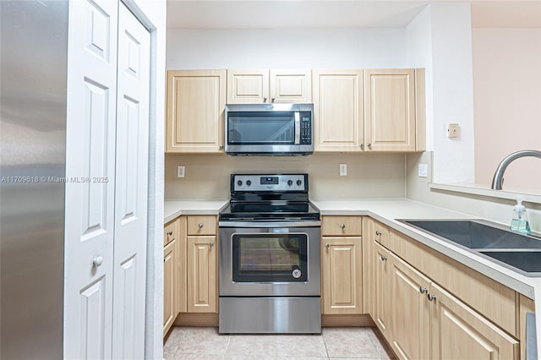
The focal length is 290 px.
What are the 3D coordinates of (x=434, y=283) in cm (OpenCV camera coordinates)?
(69, 44, 122)

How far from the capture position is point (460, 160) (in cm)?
223

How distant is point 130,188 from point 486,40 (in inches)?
126

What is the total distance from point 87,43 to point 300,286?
1823 mm

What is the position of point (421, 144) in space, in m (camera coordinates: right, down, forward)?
(1.23, -0.29, 2.35)

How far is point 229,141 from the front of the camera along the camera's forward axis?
7.59 ft

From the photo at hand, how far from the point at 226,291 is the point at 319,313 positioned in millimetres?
681

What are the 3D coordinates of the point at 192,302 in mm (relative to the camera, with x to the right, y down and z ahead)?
(-568, 887, 2098)

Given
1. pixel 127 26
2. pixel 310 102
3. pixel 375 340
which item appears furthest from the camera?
pixel 310 102

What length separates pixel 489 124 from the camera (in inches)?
103

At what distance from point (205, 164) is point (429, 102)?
1961 millimetres

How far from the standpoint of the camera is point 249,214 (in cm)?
209

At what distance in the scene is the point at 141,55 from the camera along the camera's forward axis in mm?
1323

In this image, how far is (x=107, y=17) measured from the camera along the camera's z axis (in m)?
1.03

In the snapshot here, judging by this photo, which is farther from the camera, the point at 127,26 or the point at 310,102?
the point at 310,102

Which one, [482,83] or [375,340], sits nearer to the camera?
[375,340]

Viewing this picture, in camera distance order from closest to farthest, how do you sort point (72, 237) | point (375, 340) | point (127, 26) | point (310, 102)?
point (72, 237)
point (127, 26)
point (375, 340)
point (310, 102)

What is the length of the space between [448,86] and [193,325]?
2.68 metres

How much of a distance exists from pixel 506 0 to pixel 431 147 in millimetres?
1236

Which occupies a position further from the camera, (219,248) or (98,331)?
(219,248)

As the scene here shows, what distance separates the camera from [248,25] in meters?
2.60

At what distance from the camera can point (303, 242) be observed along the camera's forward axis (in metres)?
2.06

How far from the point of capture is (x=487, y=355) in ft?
2.96
